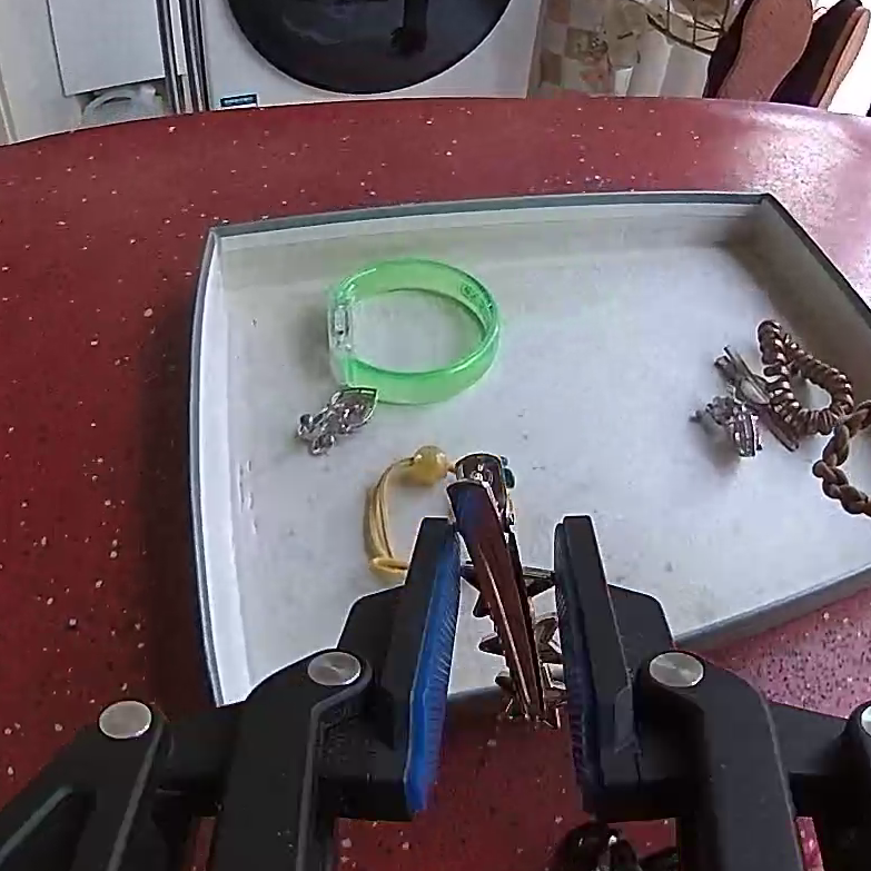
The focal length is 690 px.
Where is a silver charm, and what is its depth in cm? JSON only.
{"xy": [334, 417], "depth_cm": 25.2}
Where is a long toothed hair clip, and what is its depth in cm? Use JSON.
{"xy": [495, 568], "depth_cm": 12.5}
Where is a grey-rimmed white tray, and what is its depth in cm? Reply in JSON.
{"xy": [213, 437], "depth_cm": 22.8}
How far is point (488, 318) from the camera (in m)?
0.289
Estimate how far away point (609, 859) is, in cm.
14.9
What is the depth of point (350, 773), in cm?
6.6
